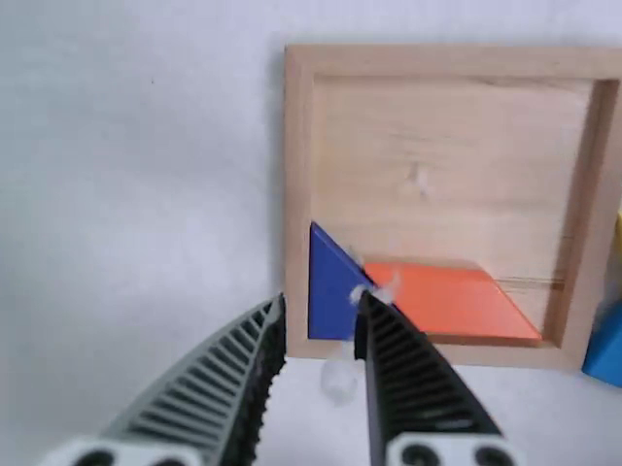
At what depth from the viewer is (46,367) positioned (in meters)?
0.20

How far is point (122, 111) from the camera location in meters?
0.16

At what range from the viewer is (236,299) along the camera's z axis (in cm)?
18.1

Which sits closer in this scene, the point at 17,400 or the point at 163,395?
the point at 163,395

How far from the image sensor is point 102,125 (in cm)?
16.3

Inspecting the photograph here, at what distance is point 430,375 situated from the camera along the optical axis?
0.10m

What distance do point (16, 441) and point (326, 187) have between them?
0.19 metres

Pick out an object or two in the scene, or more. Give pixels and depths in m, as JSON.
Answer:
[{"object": "tray", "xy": [299, 147], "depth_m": 0.161}]

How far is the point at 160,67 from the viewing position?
0.16 meters

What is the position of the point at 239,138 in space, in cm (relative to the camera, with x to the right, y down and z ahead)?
(-2.6, -3.5, 16.2)

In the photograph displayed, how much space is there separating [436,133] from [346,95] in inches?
1.39

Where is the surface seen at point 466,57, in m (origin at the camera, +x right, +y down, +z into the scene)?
(0.053, -0.060, 0.151)

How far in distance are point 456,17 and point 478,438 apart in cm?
13.1

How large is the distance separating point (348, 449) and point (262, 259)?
0.10 m

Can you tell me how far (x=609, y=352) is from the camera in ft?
0.57

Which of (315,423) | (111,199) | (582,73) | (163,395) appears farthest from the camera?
(315,423)

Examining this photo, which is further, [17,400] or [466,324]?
[17,400]

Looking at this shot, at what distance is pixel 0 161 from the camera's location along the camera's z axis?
0.17m
